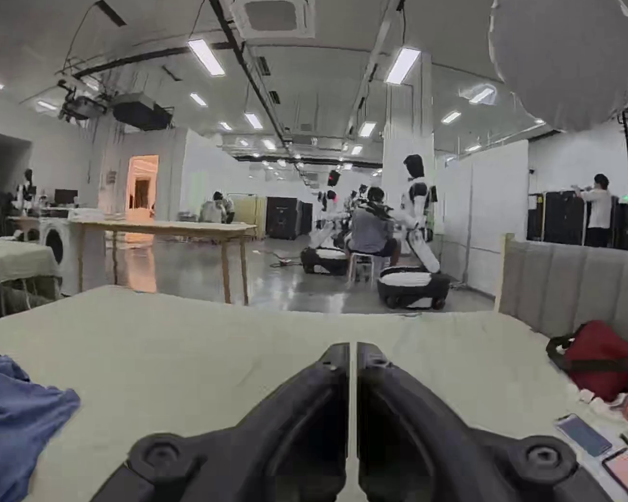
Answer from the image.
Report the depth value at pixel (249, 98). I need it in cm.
approximately 649.9 centimeters
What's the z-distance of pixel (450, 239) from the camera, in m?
approximately 3.552 meters
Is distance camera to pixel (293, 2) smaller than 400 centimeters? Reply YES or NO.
YES
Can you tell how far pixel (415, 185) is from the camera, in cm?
approximately 233.7 centimeters
